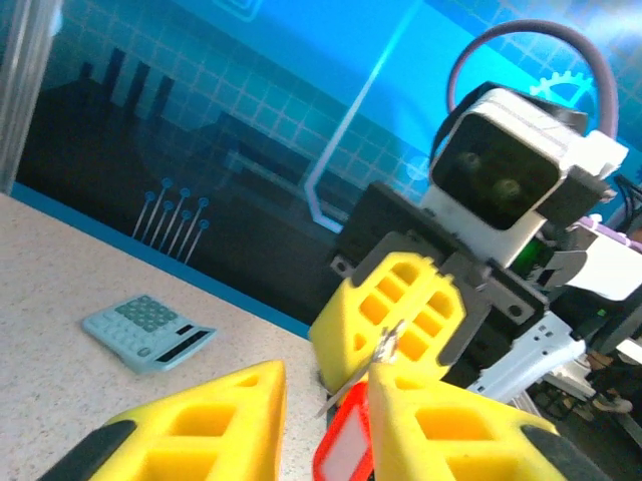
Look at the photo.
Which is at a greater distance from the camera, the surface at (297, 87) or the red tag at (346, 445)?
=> Probably the surface at (297, 87).
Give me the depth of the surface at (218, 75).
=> Somewhere near 25.2 inches.
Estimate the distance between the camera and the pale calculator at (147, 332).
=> Estimated at 21.0 inches.
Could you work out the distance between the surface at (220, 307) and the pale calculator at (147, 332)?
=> The distance is about 6.8 inches.
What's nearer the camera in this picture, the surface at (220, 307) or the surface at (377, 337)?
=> The surface at (377, 337) is the nearer one.
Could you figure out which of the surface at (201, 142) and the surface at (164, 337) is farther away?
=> The more distant is the surface at (201, 142).
